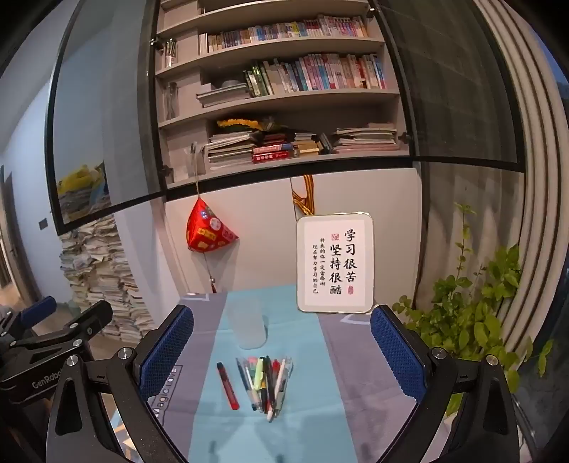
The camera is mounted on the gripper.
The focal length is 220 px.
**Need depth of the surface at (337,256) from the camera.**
51.5 centimeters

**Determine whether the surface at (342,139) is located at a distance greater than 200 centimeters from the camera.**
No

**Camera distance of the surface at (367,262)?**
48.9 centimeters

